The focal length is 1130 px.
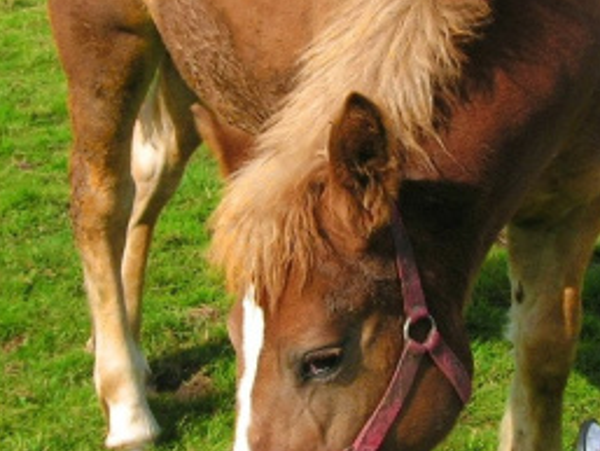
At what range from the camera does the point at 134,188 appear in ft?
14.0

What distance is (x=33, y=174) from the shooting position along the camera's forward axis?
6.36 meters

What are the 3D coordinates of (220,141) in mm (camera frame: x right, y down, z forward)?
(-267, -288, 3907)

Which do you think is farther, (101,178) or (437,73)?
(101,178)

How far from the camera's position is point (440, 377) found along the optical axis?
2236mm

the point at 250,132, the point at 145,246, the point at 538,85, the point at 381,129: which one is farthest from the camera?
the point at 145,246

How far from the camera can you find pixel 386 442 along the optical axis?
223 cm

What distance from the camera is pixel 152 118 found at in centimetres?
472

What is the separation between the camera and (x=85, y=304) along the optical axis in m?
5.01

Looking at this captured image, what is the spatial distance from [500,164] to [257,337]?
2.07 ft

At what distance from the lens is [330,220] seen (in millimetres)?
2117

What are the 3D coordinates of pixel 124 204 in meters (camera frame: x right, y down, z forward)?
(-0.63, -0.08, 4.22)

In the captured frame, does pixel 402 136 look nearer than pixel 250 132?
Yes

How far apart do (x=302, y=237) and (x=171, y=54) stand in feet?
6.27

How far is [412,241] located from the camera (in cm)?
222

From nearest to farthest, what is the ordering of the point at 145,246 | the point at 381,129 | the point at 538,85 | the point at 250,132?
1. the point at 381,129
2. the point at 538,85
3. the point at 250,132
4. the point at 145,246

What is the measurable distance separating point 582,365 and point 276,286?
2.53 m

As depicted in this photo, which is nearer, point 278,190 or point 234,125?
point 278,190

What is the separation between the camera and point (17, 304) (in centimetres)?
497

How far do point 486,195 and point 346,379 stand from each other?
506mm

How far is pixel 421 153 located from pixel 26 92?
5844 mm

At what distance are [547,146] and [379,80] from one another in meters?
0.54

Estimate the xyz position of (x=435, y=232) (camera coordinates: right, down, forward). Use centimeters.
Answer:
(28, 1, 228)
